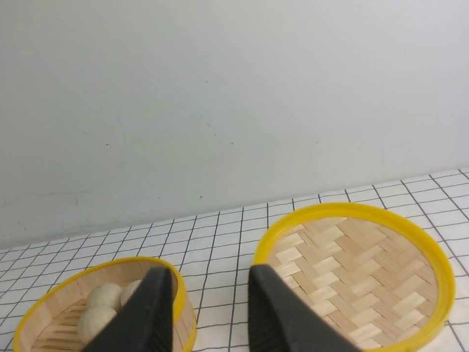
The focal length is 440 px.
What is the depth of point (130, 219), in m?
0.914
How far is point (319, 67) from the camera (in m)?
0.721
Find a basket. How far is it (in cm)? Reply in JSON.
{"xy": [358, 260], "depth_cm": 54.3}
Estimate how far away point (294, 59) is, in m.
0.722
